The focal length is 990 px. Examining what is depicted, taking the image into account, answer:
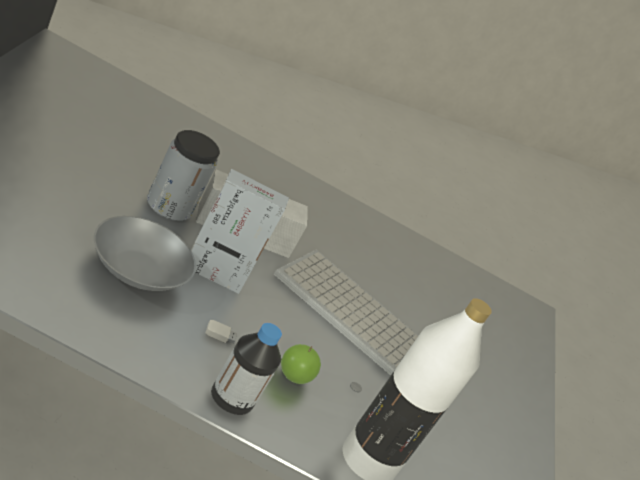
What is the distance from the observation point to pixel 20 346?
2151mm

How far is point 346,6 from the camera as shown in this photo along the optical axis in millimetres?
3841

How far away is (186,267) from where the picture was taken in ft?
5.03

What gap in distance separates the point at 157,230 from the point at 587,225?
2.87 metres

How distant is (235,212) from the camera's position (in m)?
1.51

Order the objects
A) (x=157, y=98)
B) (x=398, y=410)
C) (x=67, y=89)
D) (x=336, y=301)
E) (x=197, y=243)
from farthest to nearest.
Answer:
(x=157, y=98), (x=67, y=89), (x=336, y=301), (x=197, y=243), (x=398, y=410)

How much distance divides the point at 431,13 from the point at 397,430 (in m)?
2.88

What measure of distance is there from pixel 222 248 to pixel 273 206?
0.12m

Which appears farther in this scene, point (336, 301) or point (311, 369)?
point (336, 301)

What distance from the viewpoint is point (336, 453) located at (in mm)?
1401

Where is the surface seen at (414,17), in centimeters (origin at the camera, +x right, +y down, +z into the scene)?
(37.7, -88.8, 393.5)

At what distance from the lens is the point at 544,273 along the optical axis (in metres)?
3.57

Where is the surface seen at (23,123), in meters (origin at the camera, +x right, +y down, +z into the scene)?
(-0.506, -0.199, 1.681)

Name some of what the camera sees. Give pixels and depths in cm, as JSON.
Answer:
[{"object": "keyboard", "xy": [349, 309], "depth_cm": 166.4}, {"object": "jar", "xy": [183, 175], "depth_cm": 160.2}]

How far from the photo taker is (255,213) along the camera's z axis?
1504 mm

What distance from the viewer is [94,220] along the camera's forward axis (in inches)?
61.54

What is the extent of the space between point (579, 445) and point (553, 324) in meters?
0.99

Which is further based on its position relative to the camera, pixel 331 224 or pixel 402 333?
pixel 331 224
